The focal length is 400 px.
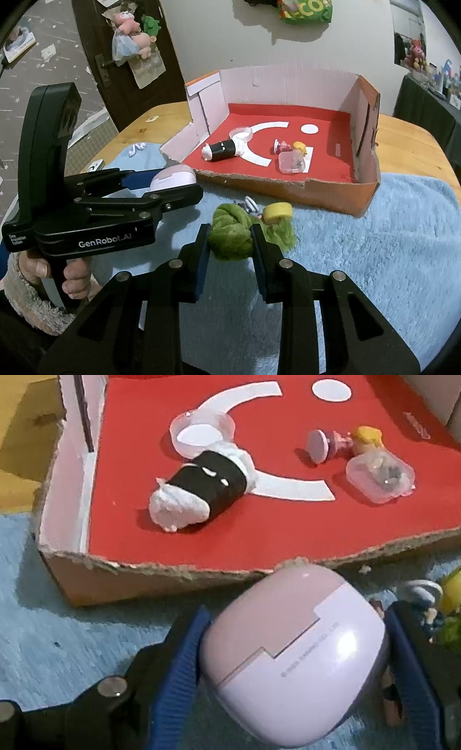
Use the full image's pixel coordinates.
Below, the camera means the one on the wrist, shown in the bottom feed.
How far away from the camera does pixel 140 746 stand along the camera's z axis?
74mm

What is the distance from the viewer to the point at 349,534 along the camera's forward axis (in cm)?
20.2

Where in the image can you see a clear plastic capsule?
(381, 480)

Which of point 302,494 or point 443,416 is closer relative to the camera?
point 302,494

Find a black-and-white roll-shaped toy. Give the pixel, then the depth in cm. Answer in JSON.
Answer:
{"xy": [201, 493], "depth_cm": 18.8}

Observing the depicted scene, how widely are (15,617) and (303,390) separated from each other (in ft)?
0.849

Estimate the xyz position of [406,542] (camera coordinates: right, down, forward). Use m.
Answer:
(0.068, -0.007, 0.145)

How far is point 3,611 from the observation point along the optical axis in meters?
0.176

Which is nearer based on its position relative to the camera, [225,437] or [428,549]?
[428,549]

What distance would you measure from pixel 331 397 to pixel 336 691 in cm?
25.6

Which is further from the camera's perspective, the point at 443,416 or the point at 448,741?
the point at 443,416

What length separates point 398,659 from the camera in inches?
3.99

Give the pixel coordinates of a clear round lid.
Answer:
(201, 436)

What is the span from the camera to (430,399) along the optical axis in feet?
0.947

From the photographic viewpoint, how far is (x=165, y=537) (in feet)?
0.650

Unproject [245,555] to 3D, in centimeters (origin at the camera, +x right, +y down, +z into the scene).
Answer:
(0.7, -0.3, 19.3)

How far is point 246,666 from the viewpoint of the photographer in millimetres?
99

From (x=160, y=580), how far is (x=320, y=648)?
6.9 centimetres

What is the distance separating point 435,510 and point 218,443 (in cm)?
13.2

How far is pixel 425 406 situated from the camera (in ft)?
0.930
